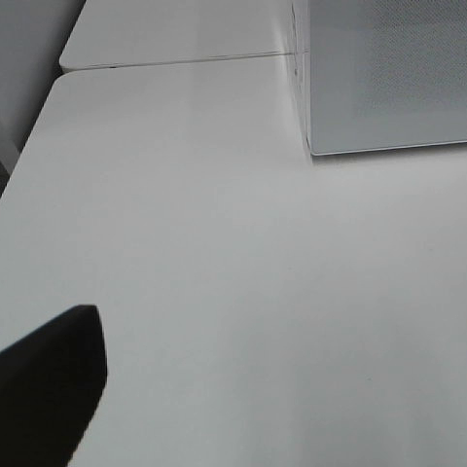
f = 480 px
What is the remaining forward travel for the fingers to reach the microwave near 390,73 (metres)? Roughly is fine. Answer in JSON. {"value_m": 0.36}
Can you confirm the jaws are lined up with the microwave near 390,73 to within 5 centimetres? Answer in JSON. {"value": false}
